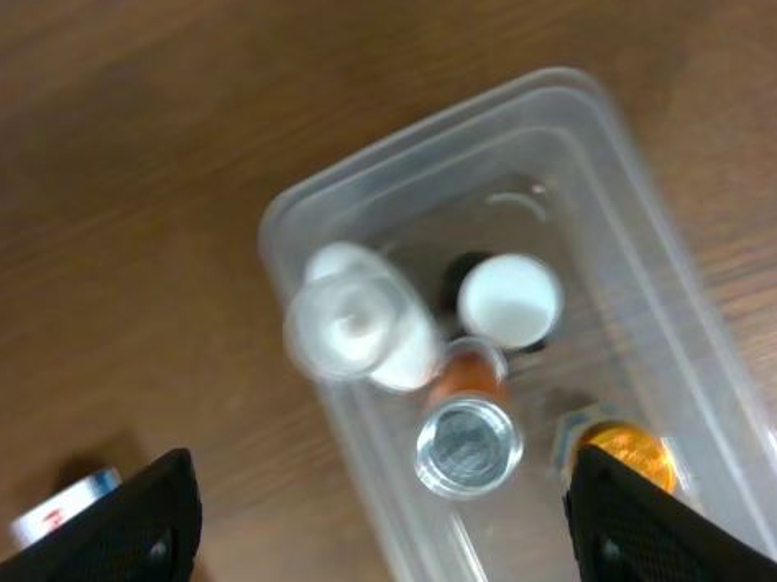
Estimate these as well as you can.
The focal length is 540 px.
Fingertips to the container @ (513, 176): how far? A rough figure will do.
9 inches.
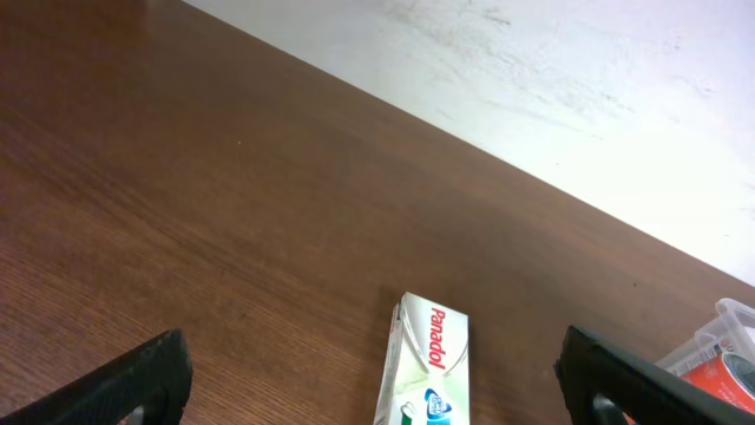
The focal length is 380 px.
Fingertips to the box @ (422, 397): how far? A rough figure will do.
6 inches.
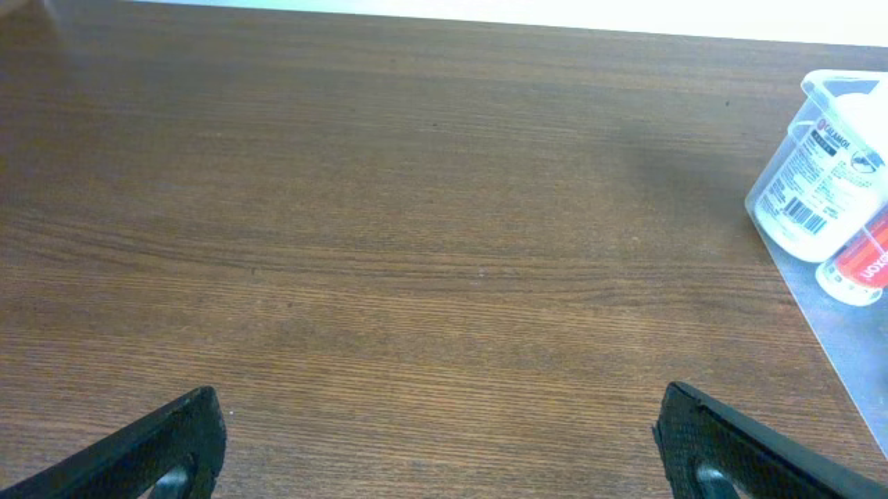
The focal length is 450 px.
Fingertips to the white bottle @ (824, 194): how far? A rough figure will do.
12 inches.
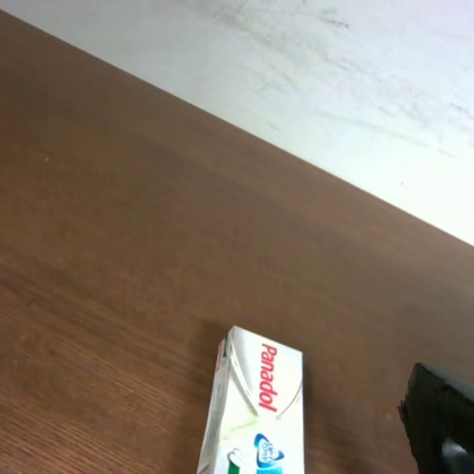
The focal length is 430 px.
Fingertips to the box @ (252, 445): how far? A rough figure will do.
6 inches.
